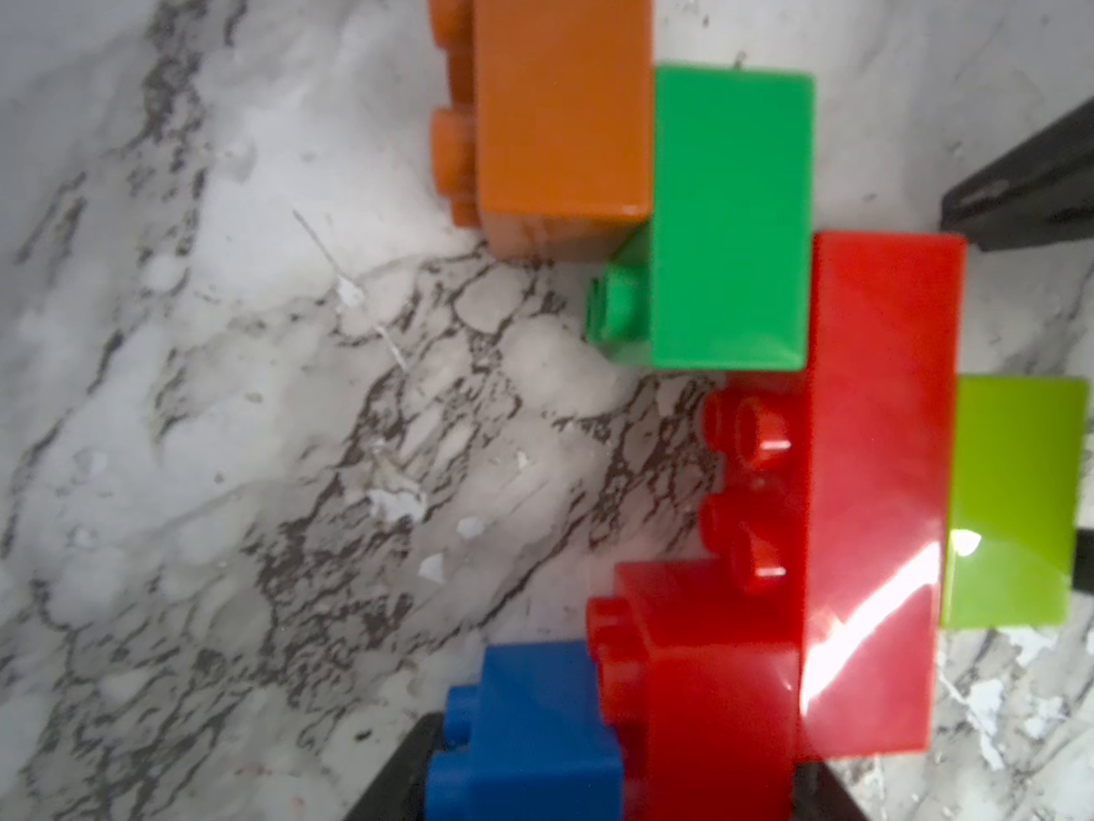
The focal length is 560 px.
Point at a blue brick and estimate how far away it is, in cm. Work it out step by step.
Pixel: (525, 782)
Endpoints: (428, 776), (622, 776)
Size in the image = 622 - 428 = 194 px
True size ≈ 2.4 cm
Distance from the camera = focal length * true size / size in the image = 560 * 2.4 / 194 = 6.9 cm
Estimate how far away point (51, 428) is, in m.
0.08
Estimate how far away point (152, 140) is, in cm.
8.2
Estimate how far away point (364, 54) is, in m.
0.09
